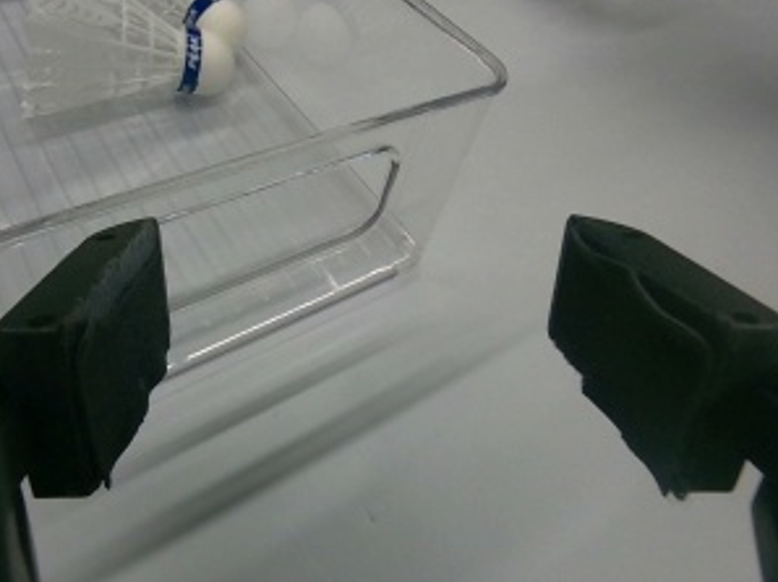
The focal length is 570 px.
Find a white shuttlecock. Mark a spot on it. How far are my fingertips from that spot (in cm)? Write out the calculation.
Where the fingertips would meet: pixel (346, 252), depth ≈ 10.8 cm
White shuttlecock: pixel (110, 50), depth ≈ 20.2 cm
Ahead = object depth - fingertip depth = 20.2 - 10.8 = 9.4 cm
Right of the fingertips ≈ -8.0 cm
Down from the fingertips ≈ -7.6 cm
Straight-line distance = √(ahead² + right² + down²) = √(9.4² + (-8.0)² + (-7.6)²) = 14.5 cm
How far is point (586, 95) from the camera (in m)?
0.29
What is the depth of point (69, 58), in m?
0.19
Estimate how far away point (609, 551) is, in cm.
15.3
